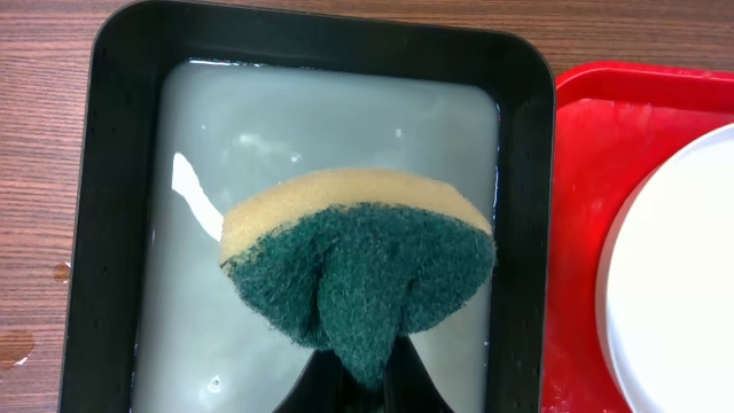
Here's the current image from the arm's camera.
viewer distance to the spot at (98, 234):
15.0cm.
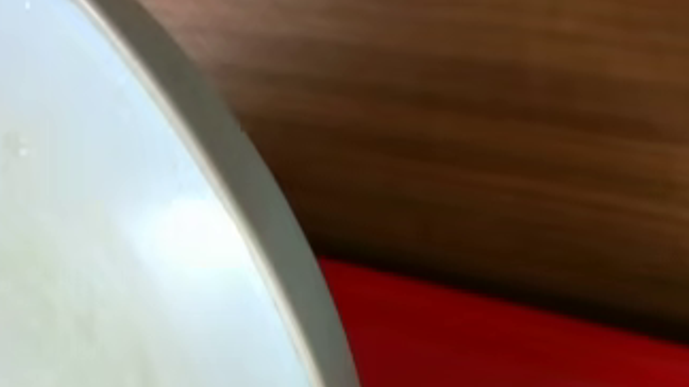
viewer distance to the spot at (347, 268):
17.3cm.
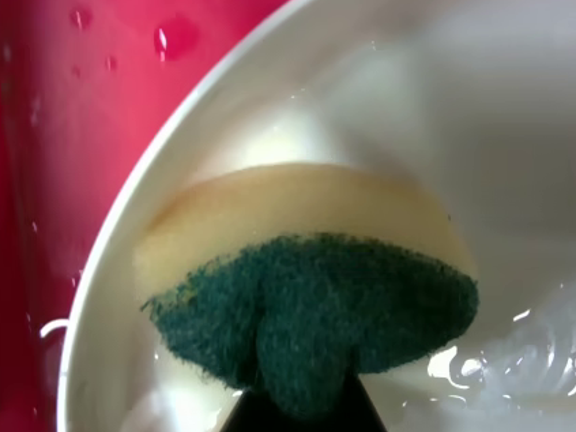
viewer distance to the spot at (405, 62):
8.0cm.
